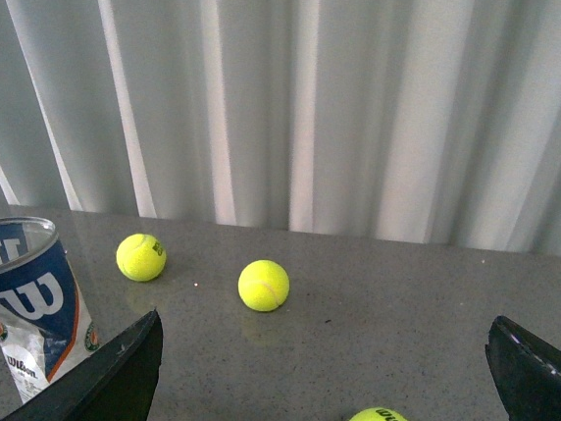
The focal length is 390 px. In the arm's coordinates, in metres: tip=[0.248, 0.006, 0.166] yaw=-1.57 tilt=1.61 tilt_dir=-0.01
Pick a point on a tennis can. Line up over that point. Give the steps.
Tennis can: pixel (26, 292)
Where the gripper would land: below the picture
Error right in the picture: about -0.186 m
Error up in the picture: about 0.138 m
Picture right, in the arm's axes = (cos(yaw), sin(yaw)) = (cos(-1.57), sin(-1.57)) = (0.001, -1.000)
Picture up, in the arm's axes = (-sin(yaw), cos(yaw)) = (1.000, 0.001)
Move = error right * picture right + error up * picture up = -0.186 * (0.001, -1.000) + 0.138 * (1.000, 0.001) = (0.138, 0.186) m
Target = tip + move = (0.248, 0.006) + (0.138, 0.186) = (0.386, 0.192) m
Distance to move = sqrt(0.138^2 + 0.186^2) = 0.232 m
Lined up to begin with (within 0.02 m)? 0.232 >= 0.02, so no
